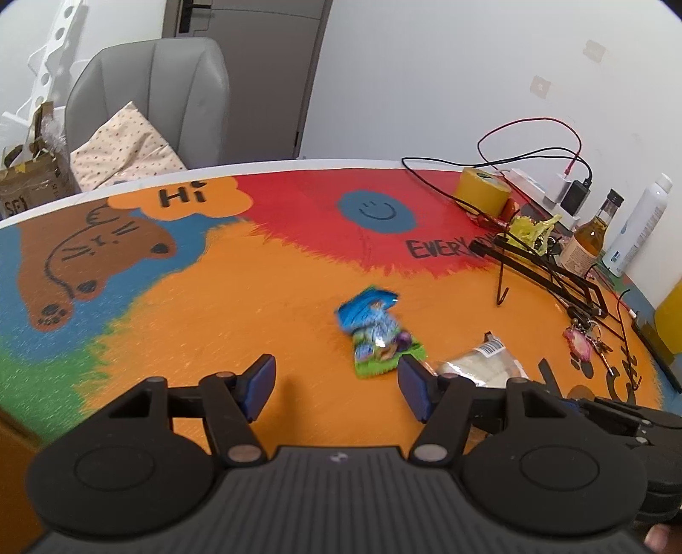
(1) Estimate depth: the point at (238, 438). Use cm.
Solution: About 6.5 cm.
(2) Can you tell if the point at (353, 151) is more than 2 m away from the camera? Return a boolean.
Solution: False
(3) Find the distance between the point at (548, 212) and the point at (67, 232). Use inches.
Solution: About 31.6 in.
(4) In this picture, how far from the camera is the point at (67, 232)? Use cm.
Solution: About 23.4 cm.
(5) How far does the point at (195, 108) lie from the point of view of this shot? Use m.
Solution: About 0.690 m.
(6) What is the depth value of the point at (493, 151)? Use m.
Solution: About 0.791 m.
